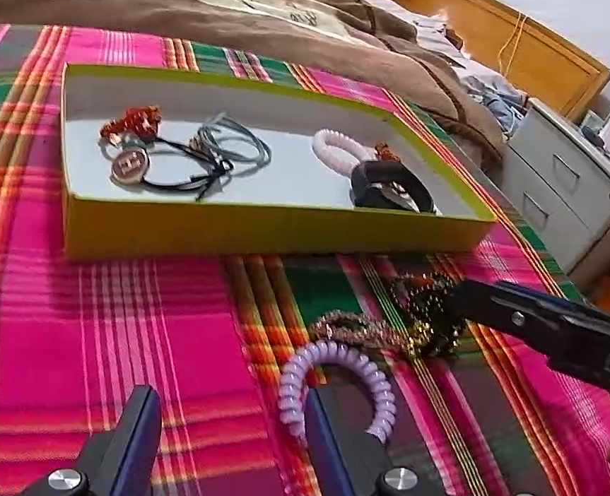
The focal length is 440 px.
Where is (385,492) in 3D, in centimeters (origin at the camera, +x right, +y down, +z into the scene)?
(1.7, 4.7, 7.4)

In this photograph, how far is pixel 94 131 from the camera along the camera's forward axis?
0.24 metres

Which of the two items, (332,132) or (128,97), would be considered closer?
(128,97)

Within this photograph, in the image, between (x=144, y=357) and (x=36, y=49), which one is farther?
(x=36, y=49)

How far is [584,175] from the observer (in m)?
0.95

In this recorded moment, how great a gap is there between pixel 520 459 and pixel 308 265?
0.504 feet

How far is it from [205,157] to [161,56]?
19.4 centimetres

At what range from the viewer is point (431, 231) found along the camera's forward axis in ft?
0.87

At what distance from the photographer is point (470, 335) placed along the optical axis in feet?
0.80

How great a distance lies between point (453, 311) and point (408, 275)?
44mm

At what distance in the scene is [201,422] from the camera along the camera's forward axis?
13.8 cm

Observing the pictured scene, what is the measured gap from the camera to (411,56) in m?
1.22

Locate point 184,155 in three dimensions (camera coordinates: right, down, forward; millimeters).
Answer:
(-71, -56, 251)

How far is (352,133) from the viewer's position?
37.4 centimetres

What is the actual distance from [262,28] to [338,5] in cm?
66.2

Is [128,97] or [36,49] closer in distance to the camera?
[128,97]

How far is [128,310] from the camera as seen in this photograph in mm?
159

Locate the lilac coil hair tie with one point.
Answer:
(336, 387)
